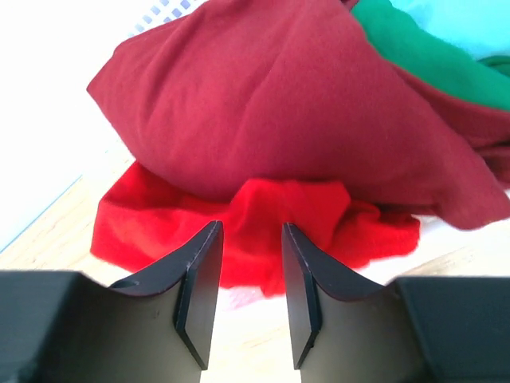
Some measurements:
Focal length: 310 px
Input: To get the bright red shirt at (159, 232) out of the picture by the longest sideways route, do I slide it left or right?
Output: right
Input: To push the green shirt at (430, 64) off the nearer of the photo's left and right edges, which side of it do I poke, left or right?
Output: left
